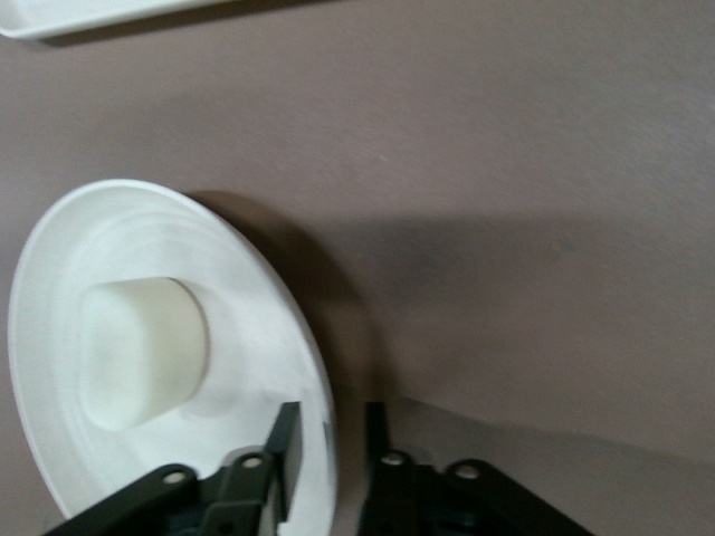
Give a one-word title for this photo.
Tabletop
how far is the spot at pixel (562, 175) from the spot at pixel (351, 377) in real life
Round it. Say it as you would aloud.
four inches
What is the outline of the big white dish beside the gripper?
The dish has a round outline, which looks oval from this angle.
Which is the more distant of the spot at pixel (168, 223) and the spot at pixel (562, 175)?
the spot at pixel (168, 223)
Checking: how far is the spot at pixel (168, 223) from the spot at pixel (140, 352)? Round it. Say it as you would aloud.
two inches
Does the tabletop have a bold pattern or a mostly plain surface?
The tabletop has a mostly plain surface with no bold pattern.
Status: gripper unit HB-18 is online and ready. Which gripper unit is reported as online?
The gripper unit reported as online is HB-18.
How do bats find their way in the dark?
Many bats find their way by making high-pitched sounds and listening for the echoes.
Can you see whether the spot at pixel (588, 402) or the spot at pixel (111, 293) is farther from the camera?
the spot at pixel (111, 293)
